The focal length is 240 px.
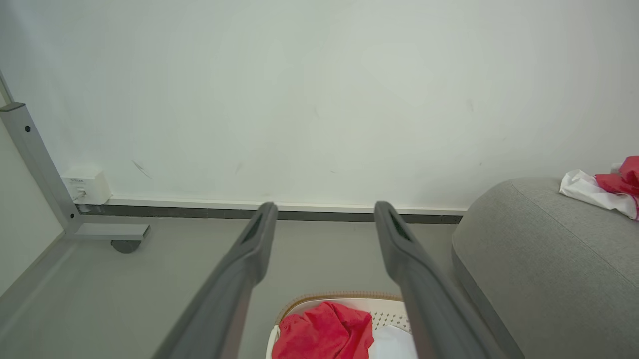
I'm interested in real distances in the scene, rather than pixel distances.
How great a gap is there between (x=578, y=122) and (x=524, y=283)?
0.66 m

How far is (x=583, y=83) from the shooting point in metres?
0.66

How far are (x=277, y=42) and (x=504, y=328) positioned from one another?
31.38 inches

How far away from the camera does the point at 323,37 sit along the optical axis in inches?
21.69

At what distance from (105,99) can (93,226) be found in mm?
325

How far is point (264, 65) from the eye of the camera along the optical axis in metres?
0.57

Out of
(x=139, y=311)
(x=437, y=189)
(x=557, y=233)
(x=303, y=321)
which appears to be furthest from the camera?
(x=437, y=189)

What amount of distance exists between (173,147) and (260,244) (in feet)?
2.29

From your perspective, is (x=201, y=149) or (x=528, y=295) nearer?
(x=528, y=295)

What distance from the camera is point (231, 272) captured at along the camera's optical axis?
0.07m

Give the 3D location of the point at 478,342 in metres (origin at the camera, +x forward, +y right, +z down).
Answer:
(0.053, 0.036, 0.034)

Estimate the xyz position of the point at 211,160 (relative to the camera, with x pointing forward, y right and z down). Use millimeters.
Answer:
(690, -307, -87)

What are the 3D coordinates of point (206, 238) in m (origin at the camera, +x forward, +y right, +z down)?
(0.728, -0.339, 0.143)

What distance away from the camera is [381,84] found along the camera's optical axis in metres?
0.62

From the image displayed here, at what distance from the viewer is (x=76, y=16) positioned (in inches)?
18.55

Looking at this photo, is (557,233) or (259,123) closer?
(557,233)

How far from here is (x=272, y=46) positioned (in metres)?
0.55

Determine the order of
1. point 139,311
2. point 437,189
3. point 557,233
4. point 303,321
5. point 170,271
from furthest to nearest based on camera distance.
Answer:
point 437,189 > point 170,271 > point 139,311 > point 557,233 > point 303,321

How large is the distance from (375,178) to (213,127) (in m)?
0.50

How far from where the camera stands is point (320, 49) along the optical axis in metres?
0.56

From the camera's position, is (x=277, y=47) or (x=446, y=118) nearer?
(x=277, y=47)

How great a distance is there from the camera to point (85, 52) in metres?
0.51

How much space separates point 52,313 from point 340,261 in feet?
2.26
